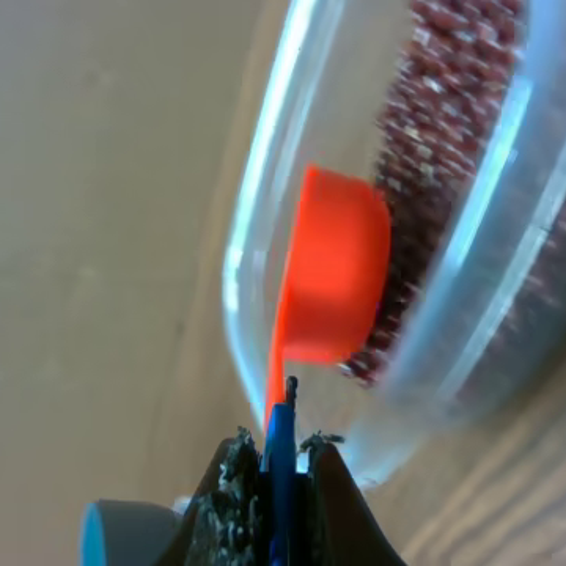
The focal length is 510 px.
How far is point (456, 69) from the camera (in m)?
0.156
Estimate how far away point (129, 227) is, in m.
0.495
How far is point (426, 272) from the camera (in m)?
0.165
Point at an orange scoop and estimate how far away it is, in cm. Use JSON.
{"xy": [340, 268], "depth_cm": 14.9}
